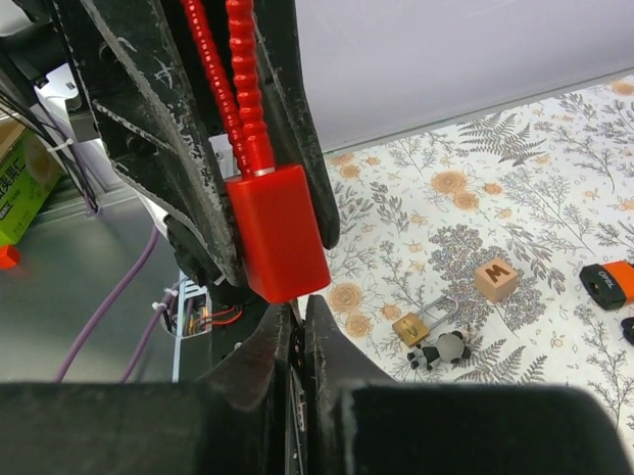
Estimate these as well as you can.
### how wide the wooden cube seen at column 496, row 276 is? (Unit: m) Reply in plain English.
Close to 0.040 metres.

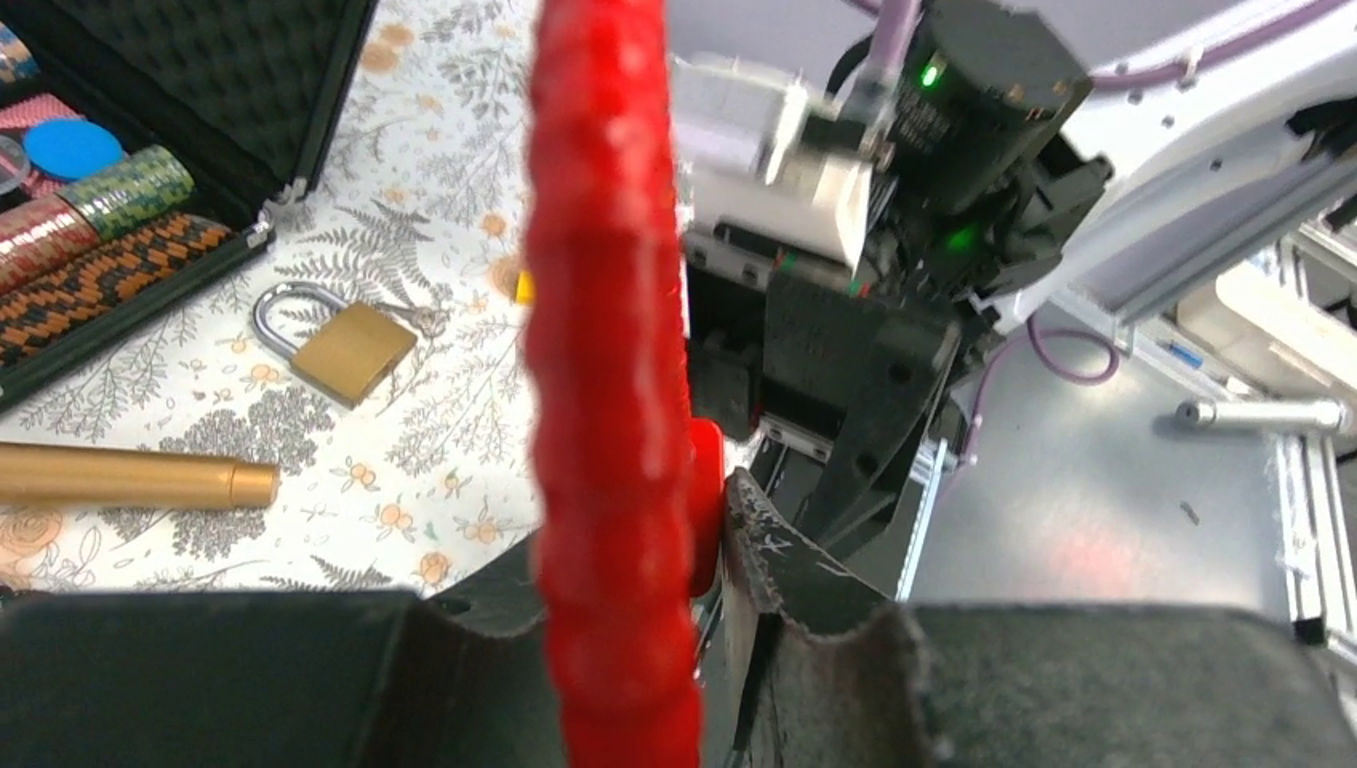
### how wide the brass padlock seen at column 360, row 344 is? (Unit: m) Reply in plain English.
Close to 0.062 metres.

